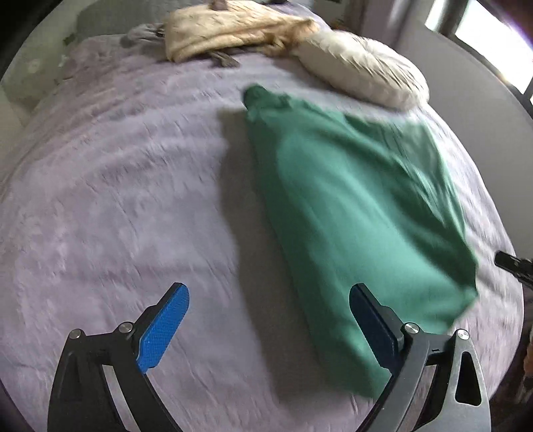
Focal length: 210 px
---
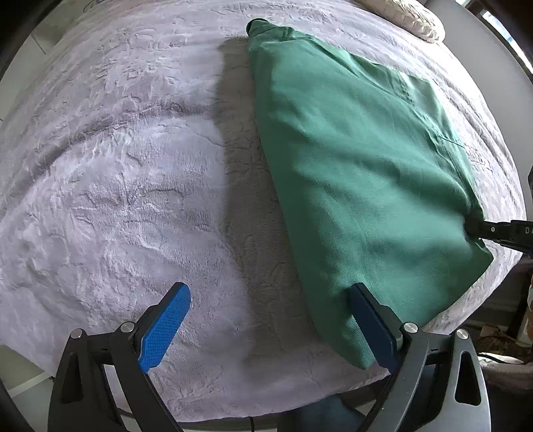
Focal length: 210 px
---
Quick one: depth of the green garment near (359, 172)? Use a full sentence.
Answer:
Relative to the camera, the green garment near (359, 172) sits at a depth of 13 cm.
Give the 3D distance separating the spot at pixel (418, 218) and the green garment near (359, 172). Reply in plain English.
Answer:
Straight-line distance, the spot at pixel (418, 218) to the green garment near (359, 172): 6 cm.
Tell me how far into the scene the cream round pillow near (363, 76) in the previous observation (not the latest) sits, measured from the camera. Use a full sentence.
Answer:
Seen from the camera, the cream round pillow near (363, 76) in the previous observation (not the latest) lies at a depth of 30 cm.
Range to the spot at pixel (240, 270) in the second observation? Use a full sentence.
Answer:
The range from the camera to the spot at pixel (240, 270) in the second observation is 16 cm.
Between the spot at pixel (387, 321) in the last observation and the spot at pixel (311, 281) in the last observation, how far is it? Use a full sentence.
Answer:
The spot at pixel (311, 281) in the last observation and the spot at pixel (387, 321) in the last observation sit about 6 cm from each other.
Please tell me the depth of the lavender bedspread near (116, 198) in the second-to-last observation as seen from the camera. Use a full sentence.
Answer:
The lavender bedspread near (116, 198) in the second-to-last observation appears at a camera distance of 20 cm.
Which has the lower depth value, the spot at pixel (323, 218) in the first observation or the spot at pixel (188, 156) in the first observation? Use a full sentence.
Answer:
Measured from the camera, the closer of the spot at pixel (323, 218) in the first observation and the spot at pixel (188, 156) in the first observation is the spot at pixel (323, 218) in the first observation.
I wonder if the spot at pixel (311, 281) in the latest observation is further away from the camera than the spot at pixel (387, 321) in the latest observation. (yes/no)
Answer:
Yes.
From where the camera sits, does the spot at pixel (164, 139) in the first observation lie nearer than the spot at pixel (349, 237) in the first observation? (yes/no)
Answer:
No.
